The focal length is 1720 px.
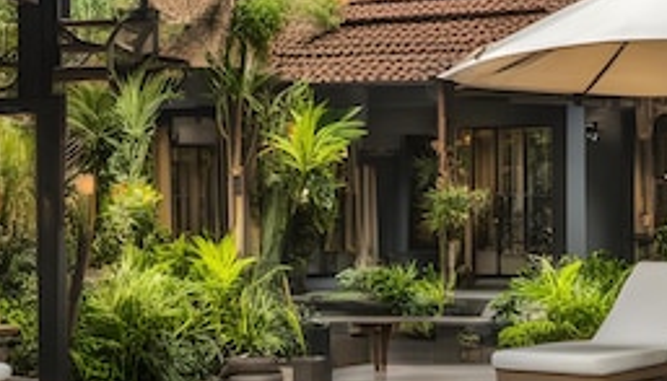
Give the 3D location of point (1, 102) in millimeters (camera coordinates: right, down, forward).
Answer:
(-1825, -482, 9518)

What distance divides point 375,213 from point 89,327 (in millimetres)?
14116

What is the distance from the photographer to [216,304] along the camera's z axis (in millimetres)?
12746

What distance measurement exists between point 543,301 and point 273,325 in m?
2.16

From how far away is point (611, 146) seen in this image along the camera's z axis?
2377 centimetres

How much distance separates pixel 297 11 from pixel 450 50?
2291mm

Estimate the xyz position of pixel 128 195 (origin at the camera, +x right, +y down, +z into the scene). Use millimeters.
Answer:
(-1724, 46, 14495)

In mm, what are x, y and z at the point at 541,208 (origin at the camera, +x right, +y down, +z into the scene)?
(2940, 257, 24243)

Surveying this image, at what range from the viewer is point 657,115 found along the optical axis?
76.1 feet

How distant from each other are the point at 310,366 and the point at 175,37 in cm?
538

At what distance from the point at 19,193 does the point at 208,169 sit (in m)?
10.2

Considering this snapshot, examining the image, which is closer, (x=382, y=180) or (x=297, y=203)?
(x=297, y=203)

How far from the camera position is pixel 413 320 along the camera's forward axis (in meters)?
14.9

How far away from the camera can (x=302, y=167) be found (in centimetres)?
1664

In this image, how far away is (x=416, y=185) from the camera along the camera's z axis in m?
24.3

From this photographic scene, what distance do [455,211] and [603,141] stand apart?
538cm

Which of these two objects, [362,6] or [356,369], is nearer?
[356,369]

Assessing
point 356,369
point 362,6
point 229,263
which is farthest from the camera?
point 362,6

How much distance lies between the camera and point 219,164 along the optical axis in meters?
23.0

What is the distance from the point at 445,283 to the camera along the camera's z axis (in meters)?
18.5

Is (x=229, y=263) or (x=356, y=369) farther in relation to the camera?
(x=356, y=369)

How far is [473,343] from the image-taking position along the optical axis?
52.0ft

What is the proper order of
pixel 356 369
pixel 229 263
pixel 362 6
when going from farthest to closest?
pixel 362 6 > pixel 356 369 > pixel 229 263
